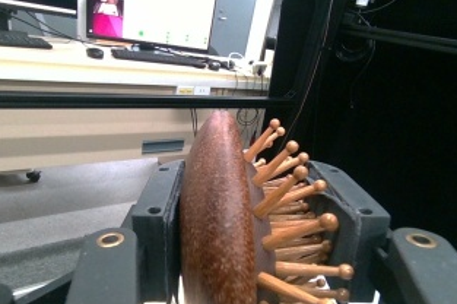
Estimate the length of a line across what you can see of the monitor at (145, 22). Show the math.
Actual size ≈ 62.0 cm
Edge pixels: (86, 22), (212, 22)
Size in pixels = 212 − 86 = 126 px
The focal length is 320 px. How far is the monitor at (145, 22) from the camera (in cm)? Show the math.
Depth = focal length × actual size / size in pixels = 320 × 62.0 / 126 = 157.5 cm
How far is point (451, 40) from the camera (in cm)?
93.8
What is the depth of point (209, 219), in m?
0.072
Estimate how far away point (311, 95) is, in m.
1.321
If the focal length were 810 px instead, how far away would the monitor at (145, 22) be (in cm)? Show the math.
Depth = focal length × actual size / size in pixels = 810 × 62.0 / 126 = 398.6 cm
